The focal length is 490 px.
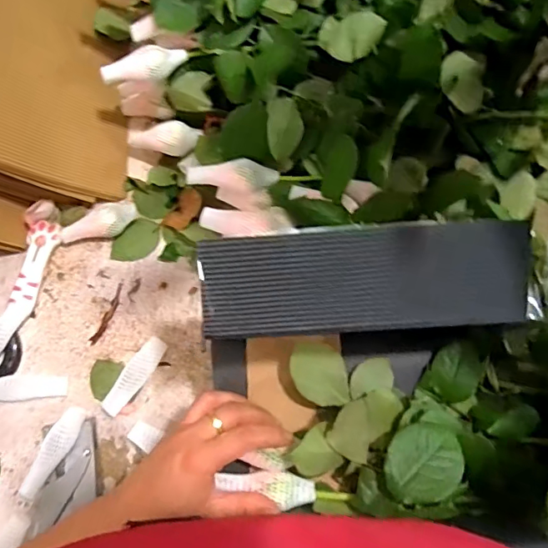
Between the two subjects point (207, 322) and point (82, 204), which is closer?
point (207, 322)

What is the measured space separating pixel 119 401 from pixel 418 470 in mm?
288

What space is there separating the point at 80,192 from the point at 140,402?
23.0cm

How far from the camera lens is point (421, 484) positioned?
361 mm

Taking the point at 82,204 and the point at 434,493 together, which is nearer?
the point at 434,493

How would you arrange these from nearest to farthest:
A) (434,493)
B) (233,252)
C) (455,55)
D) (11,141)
(233,252) → (434,493) → (11,141) → (455,55)

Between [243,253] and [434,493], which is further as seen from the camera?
[434,493]

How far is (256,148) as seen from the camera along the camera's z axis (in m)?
0.461

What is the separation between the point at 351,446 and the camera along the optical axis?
38.8 centimetres

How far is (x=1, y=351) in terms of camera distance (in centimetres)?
48.9

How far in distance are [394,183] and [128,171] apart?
28.9 cm

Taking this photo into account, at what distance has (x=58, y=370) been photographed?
0.500 m

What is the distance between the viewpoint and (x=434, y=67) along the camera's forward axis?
1.498 ft

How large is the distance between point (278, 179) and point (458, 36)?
0.223 meters

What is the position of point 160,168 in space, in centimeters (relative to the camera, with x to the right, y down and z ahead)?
(-12.6, -11.7, 53.1)

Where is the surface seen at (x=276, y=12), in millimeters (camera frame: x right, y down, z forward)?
(2, -249, 460)

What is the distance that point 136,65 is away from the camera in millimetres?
447

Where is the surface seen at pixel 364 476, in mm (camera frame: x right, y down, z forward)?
(66, 151, 382)

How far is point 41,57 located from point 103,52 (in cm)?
8.6

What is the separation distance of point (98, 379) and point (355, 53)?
1.364 ft

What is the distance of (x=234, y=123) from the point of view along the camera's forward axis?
443 millimetres

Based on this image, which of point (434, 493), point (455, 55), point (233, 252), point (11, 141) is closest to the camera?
point (233, 252)

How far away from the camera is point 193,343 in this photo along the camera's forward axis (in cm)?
51.8
